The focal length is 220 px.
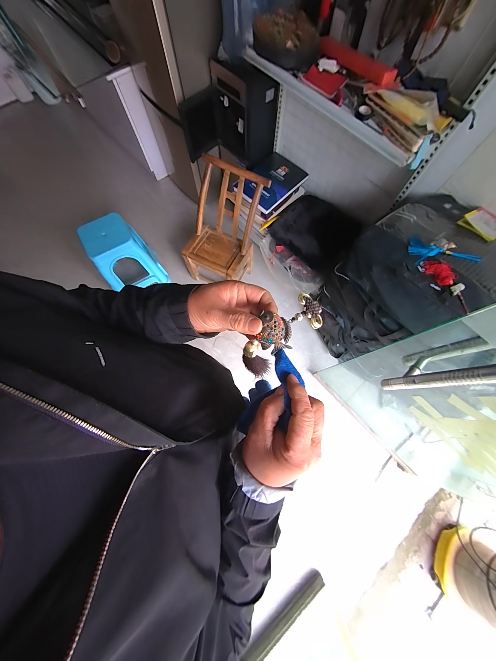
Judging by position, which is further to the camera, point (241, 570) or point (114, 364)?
point (241, 570)

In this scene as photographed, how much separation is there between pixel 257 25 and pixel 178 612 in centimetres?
162.8

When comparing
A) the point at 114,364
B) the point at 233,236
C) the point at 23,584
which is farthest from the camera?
the point at 233,236

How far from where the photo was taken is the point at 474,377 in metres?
0.43

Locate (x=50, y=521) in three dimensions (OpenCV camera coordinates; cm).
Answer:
(-12.5, 12.1, 13.7)

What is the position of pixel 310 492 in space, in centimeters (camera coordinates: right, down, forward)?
(41.7, 109.0, 145.2)

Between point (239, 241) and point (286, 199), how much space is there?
17.08 inches

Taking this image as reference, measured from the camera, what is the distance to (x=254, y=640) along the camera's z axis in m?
1.07

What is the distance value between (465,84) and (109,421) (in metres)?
1.42

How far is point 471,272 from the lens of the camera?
2.643 ft

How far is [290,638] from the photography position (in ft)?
5.00

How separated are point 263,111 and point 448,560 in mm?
2868

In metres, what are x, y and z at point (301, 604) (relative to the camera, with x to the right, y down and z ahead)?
(0.278, 1.412, 1.115)

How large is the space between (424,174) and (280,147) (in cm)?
96.3

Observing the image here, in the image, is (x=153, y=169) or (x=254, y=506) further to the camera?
(x=153, y=169)

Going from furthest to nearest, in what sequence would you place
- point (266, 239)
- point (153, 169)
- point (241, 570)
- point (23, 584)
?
point (153, 169)
point (266, 239)
point (241, 570)
point (23, 584)

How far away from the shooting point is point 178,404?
27.4cm

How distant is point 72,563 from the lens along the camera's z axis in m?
0.13

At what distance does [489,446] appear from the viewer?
2.113 feet

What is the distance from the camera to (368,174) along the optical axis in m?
1.25

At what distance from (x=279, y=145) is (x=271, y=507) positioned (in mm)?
1957

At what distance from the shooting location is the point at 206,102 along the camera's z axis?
1.36 meters

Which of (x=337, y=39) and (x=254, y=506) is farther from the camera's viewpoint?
(x=337, y=39)
